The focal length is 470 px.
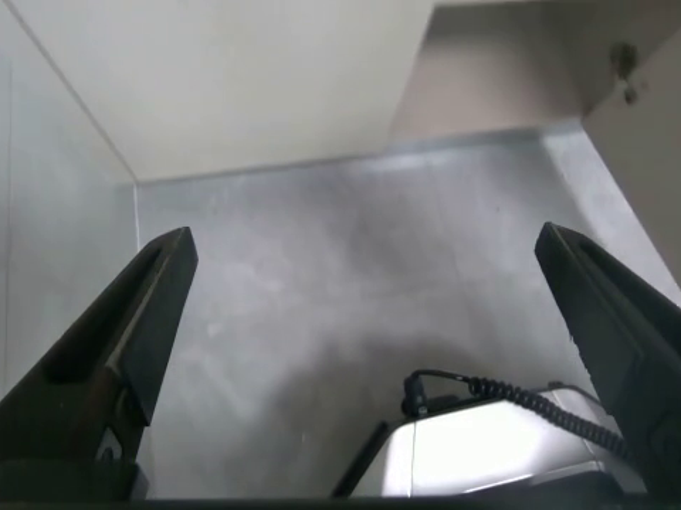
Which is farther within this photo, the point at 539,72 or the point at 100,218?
the point at 539,72

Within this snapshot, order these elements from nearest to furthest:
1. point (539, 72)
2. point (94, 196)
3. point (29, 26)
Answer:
point (29, 26)
point (94, 196)
point (539, 72)

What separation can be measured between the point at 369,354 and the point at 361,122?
1.209 ft

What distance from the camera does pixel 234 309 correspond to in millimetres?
756

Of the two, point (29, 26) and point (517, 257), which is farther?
point (517, 257)

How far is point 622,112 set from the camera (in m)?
0.730

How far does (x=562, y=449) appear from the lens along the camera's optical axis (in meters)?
0.530

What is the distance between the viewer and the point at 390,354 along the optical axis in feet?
2.531

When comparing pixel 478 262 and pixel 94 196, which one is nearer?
pixel 94 196

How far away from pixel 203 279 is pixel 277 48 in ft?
1.344

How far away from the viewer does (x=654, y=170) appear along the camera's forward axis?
706mm

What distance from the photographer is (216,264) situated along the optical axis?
77.0 centimetres

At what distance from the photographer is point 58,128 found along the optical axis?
0.455m

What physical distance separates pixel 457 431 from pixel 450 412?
0.068 feet

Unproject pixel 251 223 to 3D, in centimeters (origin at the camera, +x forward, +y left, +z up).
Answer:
(79.4, 15.2, 5.5)

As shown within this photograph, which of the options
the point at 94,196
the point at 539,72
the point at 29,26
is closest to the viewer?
the point at 29,26

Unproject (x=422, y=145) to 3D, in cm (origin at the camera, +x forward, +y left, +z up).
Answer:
(83.4, -14.4, 19.6)

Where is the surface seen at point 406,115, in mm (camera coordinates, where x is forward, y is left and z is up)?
(753, -105, 225)

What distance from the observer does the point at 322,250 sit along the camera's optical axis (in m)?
0.802

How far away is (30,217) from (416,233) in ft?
1.941

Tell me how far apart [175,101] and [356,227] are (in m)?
0.389

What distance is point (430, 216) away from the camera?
2.770 feet

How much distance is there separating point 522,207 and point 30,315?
784 millimetres
